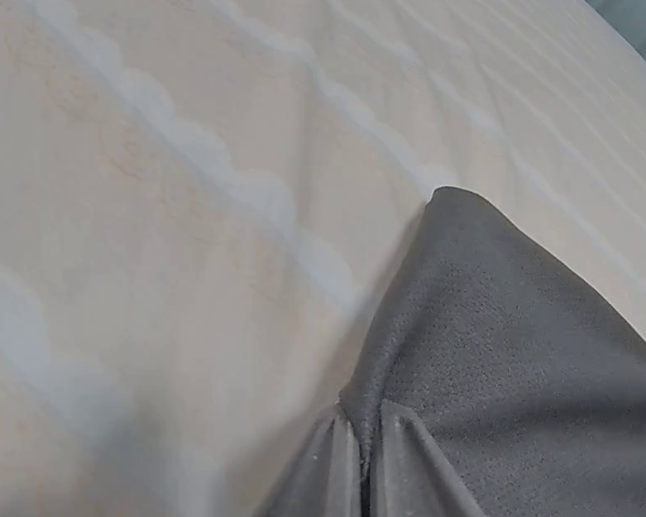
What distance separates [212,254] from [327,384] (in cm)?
5.0

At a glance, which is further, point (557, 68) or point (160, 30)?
point (557, 68)

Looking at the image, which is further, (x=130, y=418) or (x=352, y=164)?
(x=352, y=164)

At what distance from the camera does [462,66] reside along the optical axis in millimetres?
263

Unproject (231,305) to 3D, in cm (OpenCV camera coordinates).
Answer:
(-2.5, 1.3, 11.8)

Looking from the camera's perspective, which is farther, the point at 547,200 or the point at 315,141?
the point at 547,200

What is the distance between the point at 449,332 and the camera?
0.131 metres

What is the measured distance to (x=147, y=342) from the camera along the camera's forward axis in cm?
10.4

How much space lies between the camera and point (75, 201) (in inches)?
4.34

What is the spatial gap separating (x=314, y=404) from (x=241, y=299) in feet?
0.115

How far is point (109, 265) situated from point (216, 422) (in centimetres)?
4.8

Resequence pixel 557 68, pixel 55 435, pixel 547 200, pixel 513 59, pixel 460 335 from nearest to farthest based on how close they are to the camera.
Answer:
pixel 55 435
pixel 460 335
pixel 547 200
pixel 513 59
pixel 557 68

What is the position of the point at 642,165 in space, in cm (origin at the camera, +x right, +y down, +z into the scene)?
(32.6, -8.6, 36.0)

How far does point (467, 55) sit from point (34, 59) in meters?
0.271

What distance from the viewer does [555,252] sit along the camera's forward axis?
0.683ft

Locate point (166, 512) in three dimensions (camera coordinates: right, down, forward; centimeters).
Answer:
(-3.5, 5.7, 8.9)

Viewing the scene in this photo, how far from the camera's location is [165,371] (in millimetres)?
103

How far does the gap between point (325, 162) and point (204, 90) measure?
53 millimetres

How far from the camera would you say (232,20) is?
176 mm

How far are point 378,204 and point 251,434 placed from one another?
0.097 m

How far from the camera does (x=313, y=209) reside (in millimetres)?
149

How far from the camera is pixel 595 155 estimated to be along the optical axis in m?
0.304

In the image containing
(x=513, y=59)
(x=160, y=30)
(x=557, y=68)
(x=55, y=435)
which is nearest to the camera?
(x=55, y=435)
